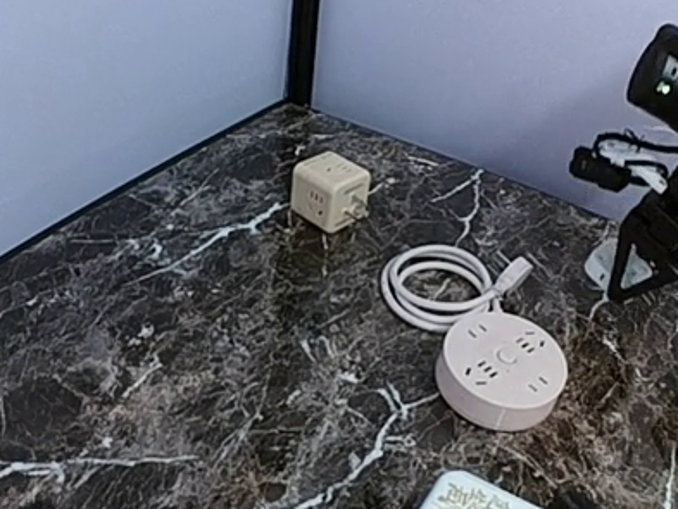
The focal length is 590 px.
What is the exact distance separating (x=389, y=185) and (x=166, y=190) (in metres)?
0.251

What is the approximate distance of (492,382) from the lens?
1.357 feet

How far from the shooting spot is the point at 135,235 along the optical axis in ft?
1.811

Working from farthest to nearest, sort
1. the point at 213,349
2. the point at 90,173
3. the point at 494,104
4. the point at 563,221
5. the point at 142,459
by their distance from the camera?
the point at 494,104 > the point at 563,221 > the point at 90,173 > the point at 213,349 > the point at 142,459

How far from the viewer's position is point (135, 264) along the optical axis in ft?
1.698

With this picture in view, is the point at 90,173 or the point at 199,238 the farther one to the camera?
the point at 90,173

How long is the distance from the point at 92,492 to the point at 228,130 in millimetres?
549

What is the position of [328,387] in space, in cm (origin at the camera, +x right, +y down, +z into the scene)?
(-0.7, 9.9, 43.4)

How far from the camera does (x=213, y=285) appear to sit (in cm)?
50.9

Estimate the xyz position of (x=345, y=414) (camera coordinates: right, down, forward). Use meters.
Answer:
(0.006, 0.115, 0.415)

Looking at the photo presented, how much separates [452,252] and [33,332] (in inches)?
15.12

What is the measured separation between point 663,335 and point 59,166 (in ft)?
2.053

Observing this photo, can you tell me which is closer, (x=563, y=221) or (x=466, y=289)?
(x=466, y=289)

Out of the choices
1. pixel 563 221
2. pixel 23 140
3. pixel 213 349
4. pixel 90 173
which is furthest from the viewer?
pixel 563 221

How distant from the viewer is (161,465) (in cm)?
36.1

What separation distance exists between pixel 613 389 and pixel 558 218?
0.851ft

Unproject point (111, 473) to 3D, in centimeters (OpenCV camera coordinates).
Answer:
(-14.6, 14.5, 34.9)

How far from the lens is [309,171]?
0.572m

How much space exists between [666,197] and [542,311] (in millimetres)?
156

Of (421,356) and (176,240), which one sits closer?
(421,356)

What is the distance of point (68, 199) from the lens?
584 millimetres

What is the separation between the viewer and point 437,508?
266mm

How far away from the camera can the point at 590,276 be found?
0.575 metres
